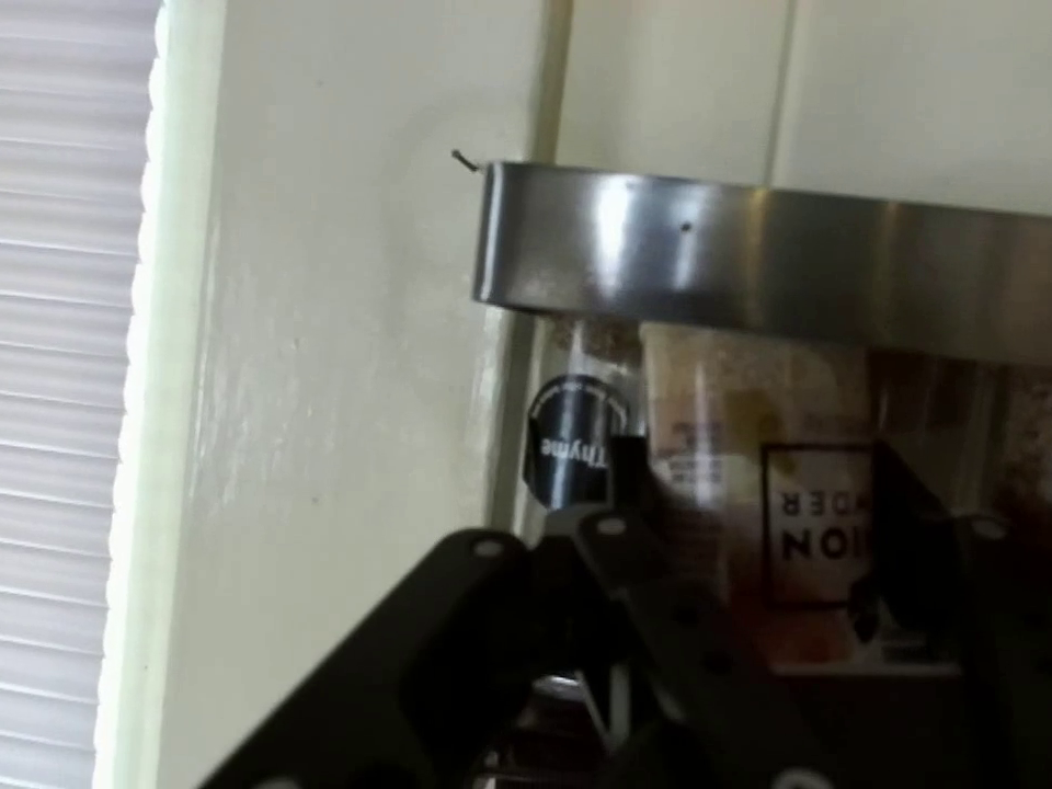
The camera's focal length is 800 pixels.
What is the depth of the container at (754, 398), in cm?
14.9
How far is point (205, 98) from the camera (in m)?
0.334
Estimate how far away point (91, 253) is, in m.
0.334
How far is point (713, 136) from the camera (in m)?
0.220
